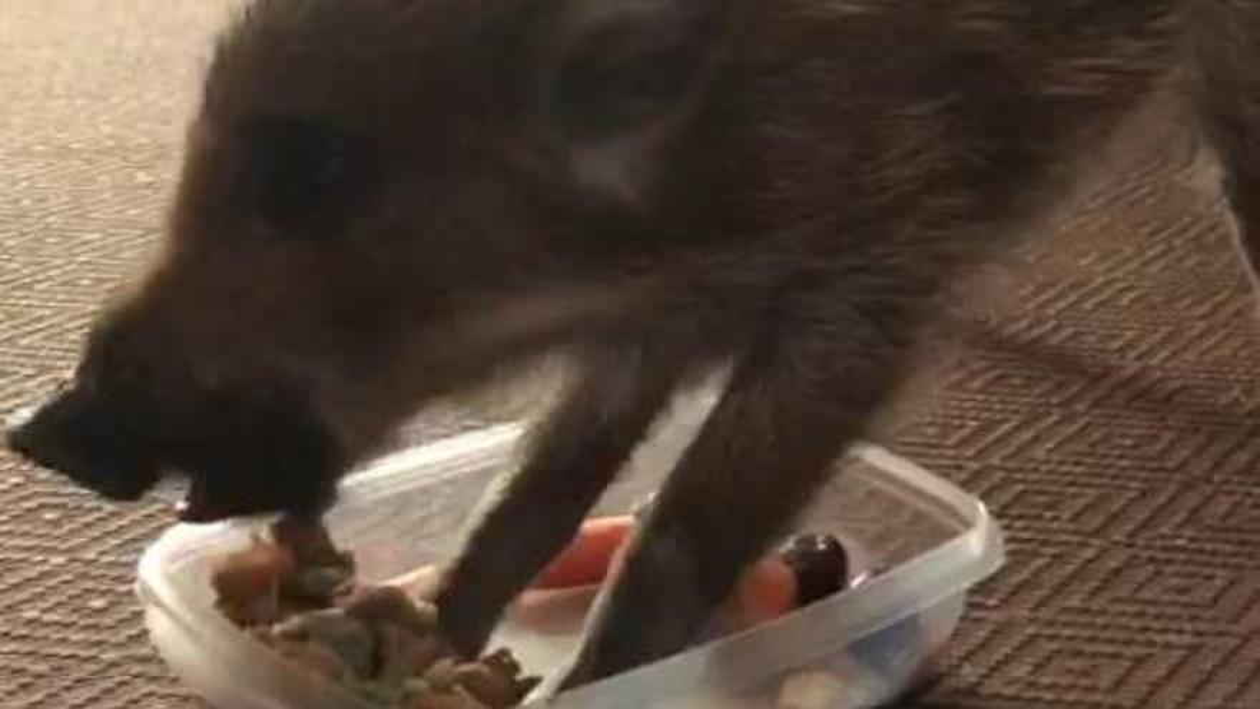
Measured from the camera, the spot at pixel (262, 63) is 84 centimeters away.
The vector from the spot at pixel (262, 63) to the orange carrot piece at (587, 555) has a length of 16 centimeters.
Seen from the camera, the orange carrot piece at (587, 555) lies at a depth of 94 centimeters.
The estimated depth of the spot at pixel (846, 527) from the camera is 94 centimeters.
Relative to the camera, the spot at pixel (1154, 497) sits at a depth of 99 centimeters.
